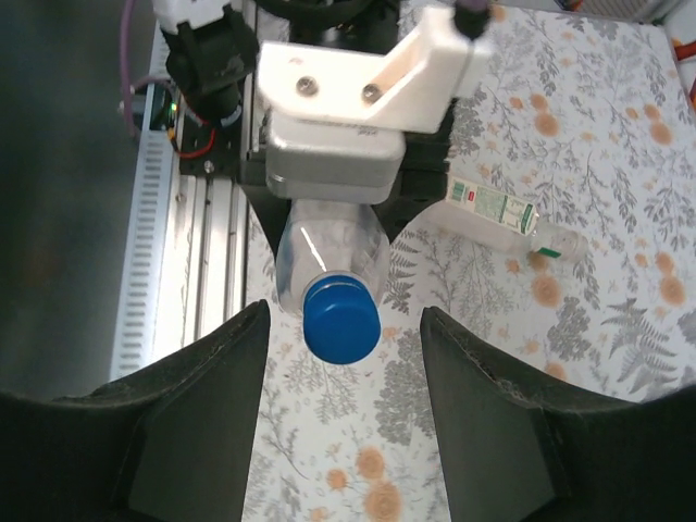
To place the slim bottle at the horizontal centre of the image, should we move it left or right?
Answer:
left
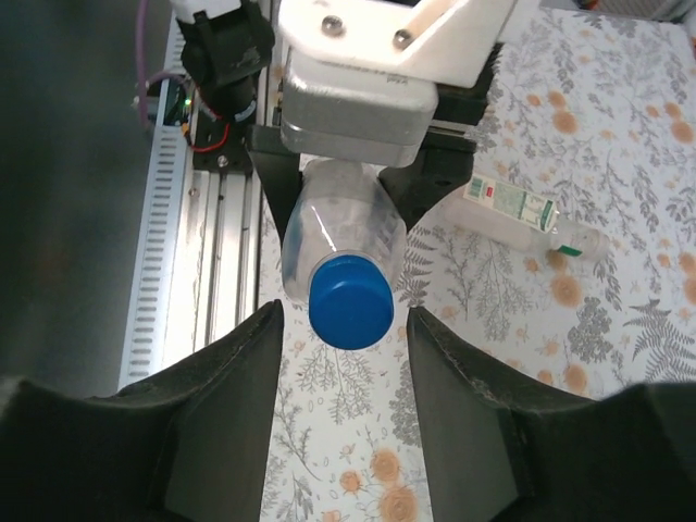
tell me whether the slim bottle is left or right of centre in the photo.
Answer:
right
